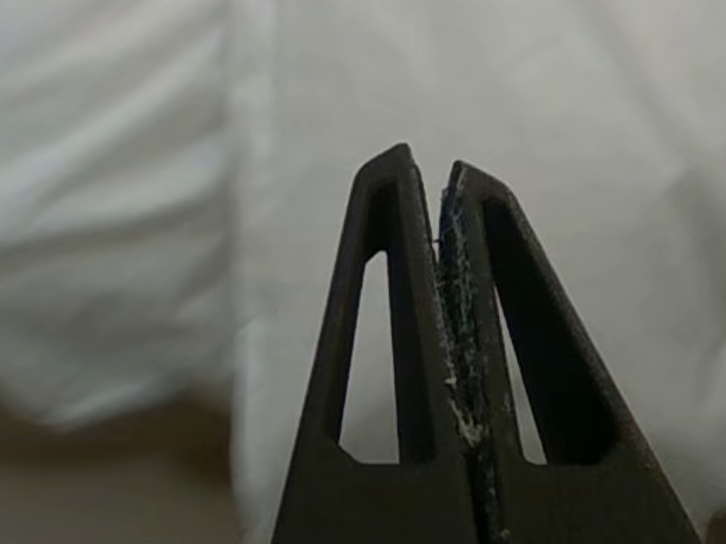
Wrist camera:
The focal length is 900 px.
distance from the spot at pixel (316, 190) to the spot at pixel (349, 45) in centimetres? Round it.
approximately 7 cm
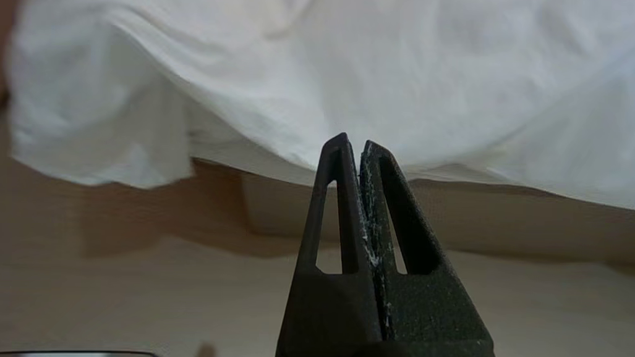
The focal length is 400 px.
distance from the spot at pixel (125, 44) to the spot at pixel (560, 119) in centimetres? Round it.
approximately 51 cm
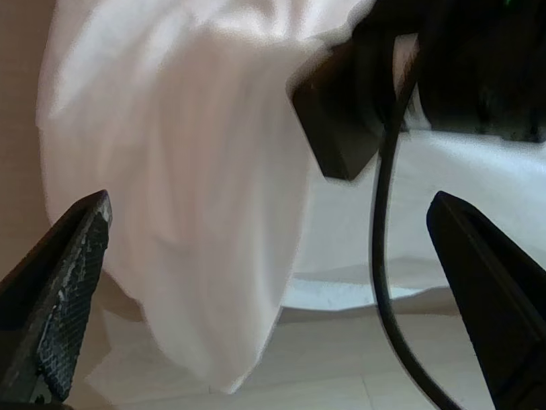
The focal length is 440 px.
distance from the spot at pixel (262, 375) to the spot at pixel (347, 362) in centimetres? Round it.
approximately 21 cm
